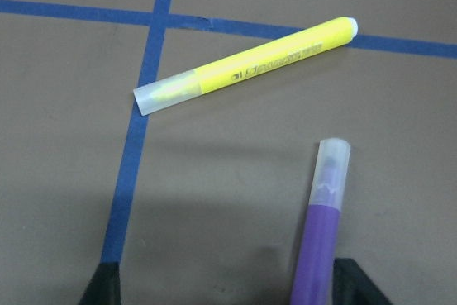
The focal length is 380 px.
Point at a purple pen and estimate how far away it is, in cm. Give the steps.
Location: (312, 278)
Endpoints: (303, 233), (336, 239)
Apparent span = √((336 − 303)² + (239 − 233)²) = 34 px
True span ≈ 1.5 cm
Depth = focal length × true span / apparent span = 380 × 1.5 / 34 = 16.8 cm
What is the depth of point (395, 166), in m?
0.202
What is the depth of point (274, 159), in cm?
20.5
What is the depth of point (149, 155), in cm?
20.7
